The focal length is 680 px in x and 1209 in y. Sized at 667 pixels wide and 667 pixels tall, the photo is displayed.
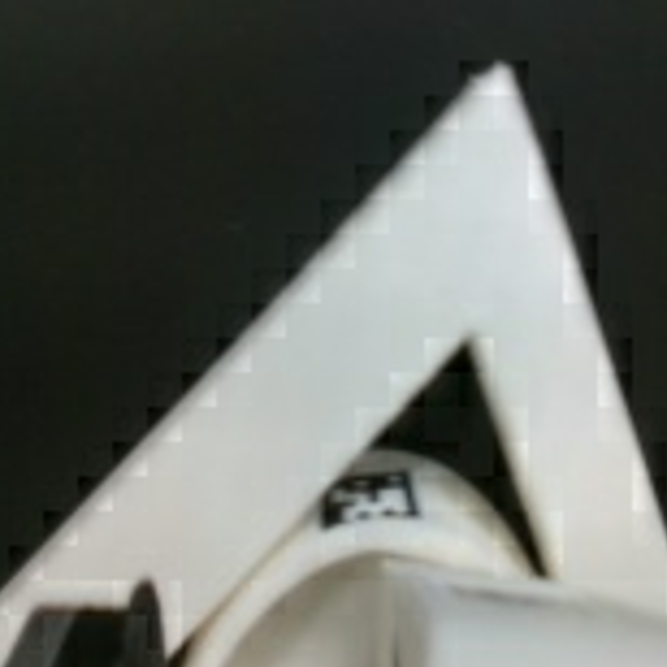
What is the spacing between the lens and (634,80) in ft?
0.50

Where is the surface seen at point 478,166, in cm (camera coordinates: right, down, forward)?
(2.7, -1.8, 12.7)

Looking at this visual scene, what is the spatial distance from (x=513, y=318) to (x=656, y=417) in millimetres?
55

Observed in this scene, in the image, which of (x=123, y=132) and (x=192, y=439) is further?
(x=123, y=132)

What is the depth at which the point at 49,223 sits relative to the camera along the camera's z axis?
0.16 meters

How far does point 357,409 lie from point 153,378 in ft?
0.18

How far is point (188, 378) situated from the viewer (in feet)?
0.53

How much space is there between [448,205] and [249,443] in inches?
1.79

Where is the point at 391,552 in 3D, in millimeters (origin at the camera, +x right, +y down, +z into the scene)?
(11, 24, 134)

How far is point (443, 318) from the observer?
0.13 meters

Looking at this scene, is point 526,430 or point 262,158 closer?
point 526,430

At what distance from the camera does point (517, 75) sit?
0.505ft

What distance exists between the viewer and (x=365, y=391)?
0.13 metres

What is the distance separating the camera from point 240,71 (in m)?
0.15

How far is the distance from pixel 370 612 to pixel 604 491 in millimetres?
53

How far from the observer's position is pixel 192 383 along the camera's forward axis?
0.529 ft

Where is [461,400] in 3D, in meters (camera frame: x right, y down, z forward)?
(0.030, 0.009, 0.160)

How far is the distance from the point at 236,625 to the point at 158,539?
0.02 metres

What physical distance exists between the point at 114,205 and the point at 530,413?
0.311 ft

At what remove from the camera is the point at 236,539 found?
13.3 cm

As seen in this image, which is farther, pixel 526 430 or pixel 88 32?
pixel 88 32
